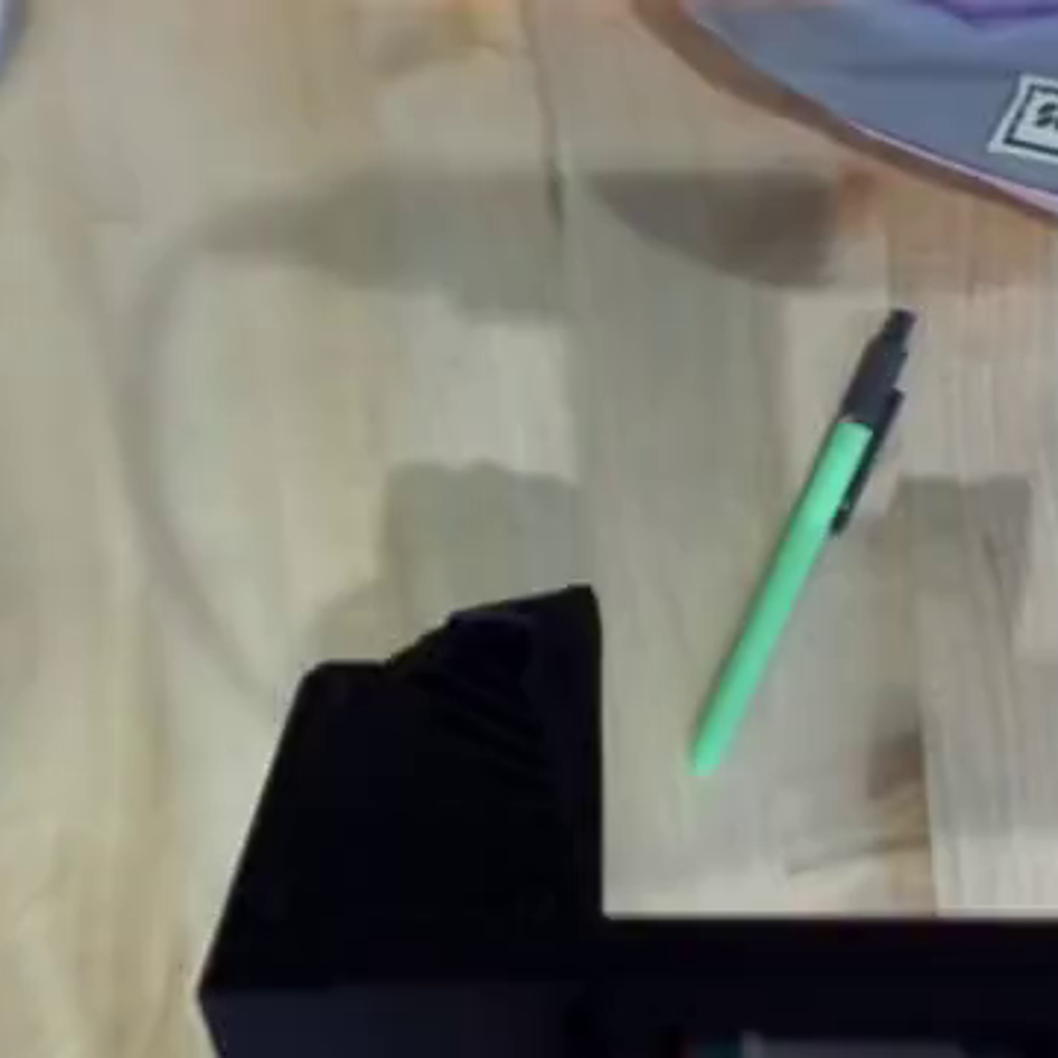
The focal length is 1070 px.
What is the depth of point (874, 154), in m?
0.298
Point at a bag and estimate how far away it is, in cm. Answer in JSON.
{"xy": [1044, 104], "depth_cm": 24.3}
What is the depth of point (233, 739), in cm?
32.9
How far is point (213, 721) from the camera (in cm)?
32.8
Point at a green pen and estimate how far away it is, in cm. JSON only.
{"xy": [794, 559], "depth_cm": 30.9}
